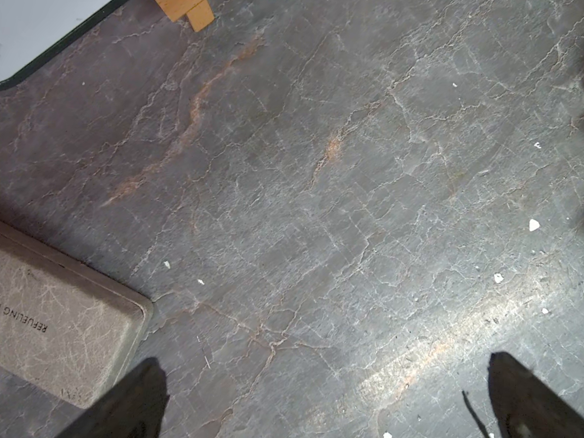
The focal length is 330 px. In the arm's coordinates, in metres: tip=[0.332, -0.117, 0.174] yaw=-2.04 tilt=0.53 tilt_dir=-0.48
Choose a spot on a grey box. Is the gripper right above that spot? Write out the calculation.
Grey box: at (14, 304)
Where the gripper would land: (326, 267)
Gap right in the image ≈ -0.212 m
Gap up in the image ≈ -0.015 m
Image right, in the arm's axes = (cos(yaw), sin(yaw)) = (cos(-2.04), sin(-2.04)) = (-0.452, -0.892)
Image up, in the arm's axes = (-sin(yaw), cos(yaw)) = (0.892, -0.452)
Move = gap right · image right + gap up · image up = -0.212 · (-0.452, -0.892) + (-0.015) · (0.892, -0.452) = (0.082, 0.196) m
Goal = tip + move = (0.332, -0.117) + (0.082, 0.196) = (0.414, 0.079) m
Distance to move = √(0.082² + 0.196²) = 0.212 m
Lined up (within 0.02 m)? 0.212 ≥ 0.02, so no
